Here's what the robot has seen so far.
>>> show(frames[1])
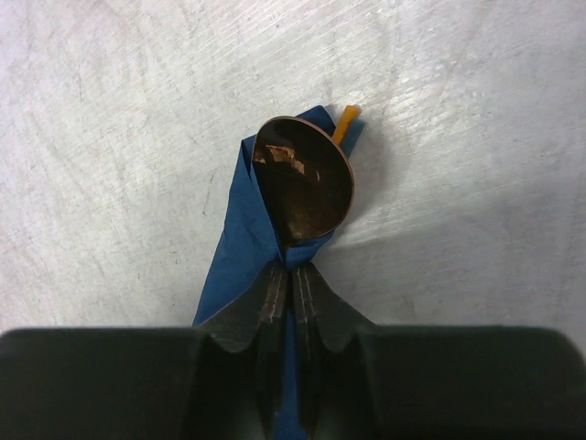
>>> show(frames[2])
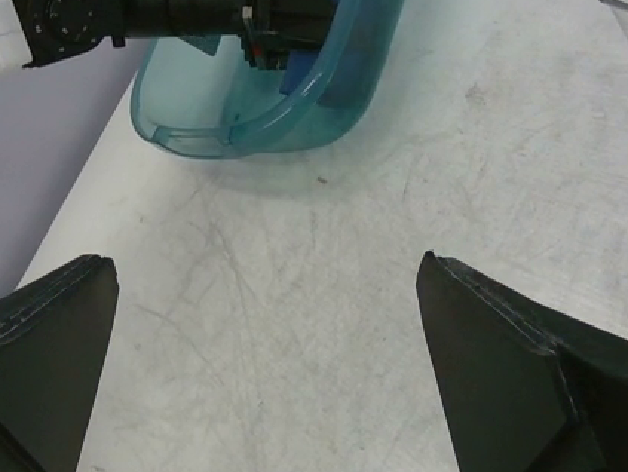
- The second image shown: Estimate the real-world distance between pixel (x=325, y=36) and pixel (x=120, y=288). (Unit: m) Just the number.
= 0.323
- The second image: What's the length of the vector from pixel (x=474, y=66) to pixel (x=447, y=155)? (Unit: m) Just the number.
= 0.068
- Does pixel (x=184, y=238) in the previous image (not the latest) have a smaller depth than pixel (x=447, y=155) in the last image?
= Yep.
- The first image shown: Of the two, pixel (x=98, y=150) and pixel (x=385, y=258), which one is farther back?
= pixel (x=98, y=150)
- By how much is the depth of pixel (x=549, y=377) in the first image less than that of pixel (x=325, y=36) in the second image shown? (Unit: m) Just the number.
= 0.401
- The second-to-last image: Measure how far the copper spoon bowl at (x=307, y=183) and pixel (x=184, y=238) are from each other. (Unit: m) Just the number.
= 0.084
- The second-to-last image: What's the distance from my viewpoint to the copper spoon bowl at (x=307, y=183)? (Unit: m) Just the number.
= 0.131
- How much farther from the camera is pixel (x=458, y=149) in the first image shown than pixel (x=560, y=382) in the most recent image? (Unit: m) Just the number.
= 0.031
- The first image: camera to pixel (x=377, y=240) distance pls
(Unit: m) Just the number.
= 0.135
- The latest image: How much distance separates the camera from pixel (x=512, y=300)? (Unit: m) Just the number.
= 0.110
